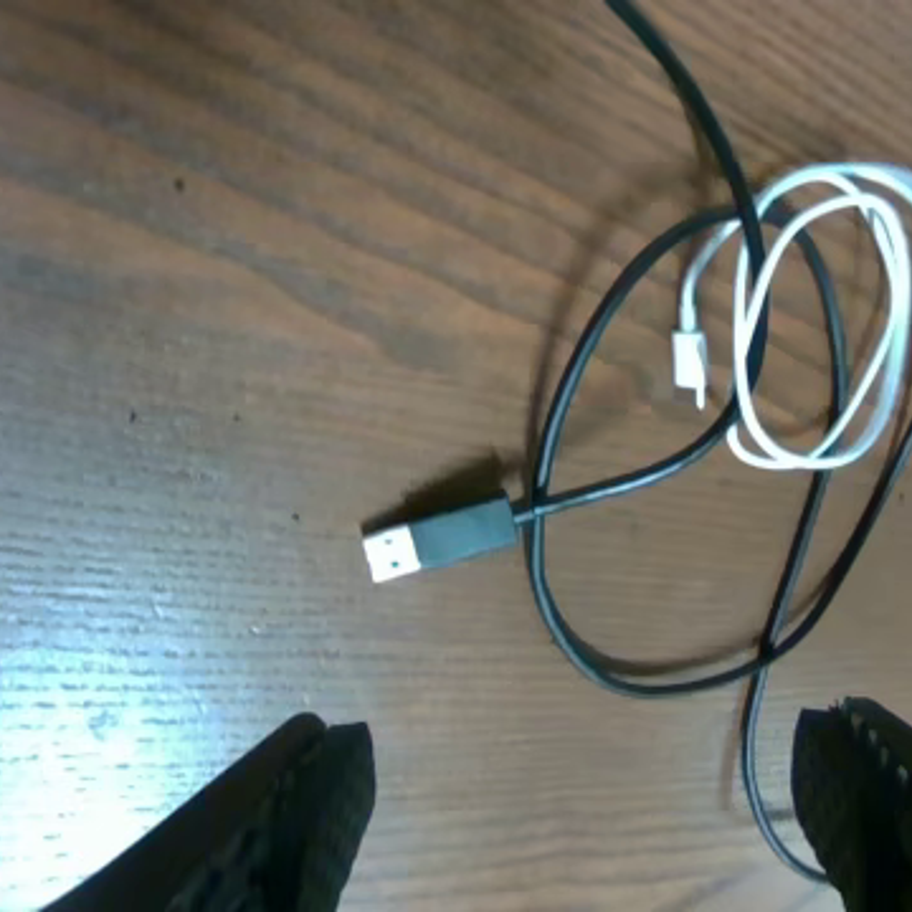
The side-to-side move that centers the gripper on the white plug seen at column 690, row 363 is 3.6cm to the right.
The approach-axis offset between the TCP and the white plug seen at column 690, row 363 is 17.3cm.
